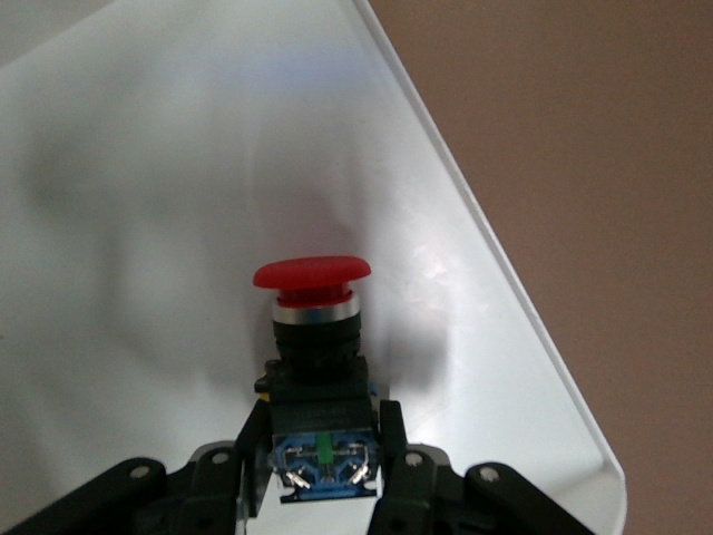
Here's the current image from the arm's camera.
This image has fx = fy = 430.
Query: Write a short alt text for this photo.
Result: Black gripper holding a red mushroom-head button
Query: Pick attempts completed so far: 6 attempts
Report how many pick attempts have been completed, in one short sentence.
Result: So far, 6 pick attempts have been completed.
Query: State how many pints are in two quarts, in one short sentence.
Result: There are four pints in two quarts.
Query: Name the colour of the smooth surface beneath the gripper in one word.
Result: White
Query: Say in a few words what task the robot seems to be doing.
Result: Gripping an emergency-stop-style push button
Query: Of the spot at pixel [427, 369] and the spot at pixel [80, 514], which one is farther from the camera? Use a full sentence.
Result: Comparing how far the spot at pixel [80, 514] and the spot at pixel [427, 369] are from the camera, the farther is the spot at pixel [427, 369].
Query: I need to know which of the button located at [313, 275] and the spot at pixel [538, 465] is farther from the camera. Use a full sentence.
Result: Between the button located at [313, 275] and the spot at pixel [538, 465], the object deeper in the scene is the spot at pixel [538, 465].
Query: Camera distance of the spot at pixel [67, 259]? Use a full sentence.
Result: The camera is separated from the spot at pixel [67, 259] by 16.2 centimetres.
